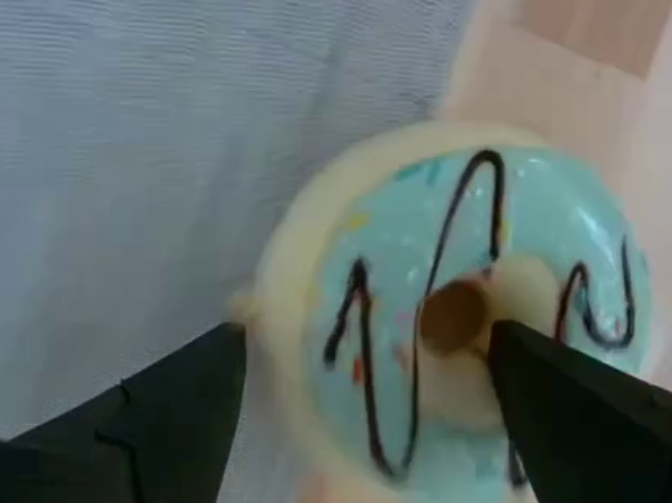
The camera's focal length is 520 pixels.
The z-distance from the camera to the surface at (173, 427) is 0.07m.
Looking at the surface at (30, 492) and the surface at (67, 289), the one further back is the surface at (67, 289).
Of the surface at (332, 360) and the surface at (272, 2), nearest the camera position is the surface at (332, 360).
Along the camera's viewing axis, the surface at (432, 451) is 0.10m out.
